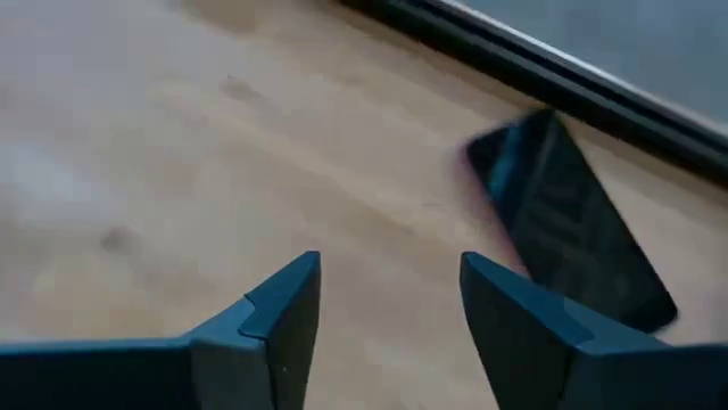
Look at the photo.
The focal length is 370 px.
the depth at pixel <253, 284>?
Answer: 21.2 centimeters
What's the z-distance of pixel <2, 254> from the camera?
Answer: 21.0 centimeters
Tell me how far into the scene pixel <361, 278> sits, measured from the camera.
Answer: 21.5 centimeters
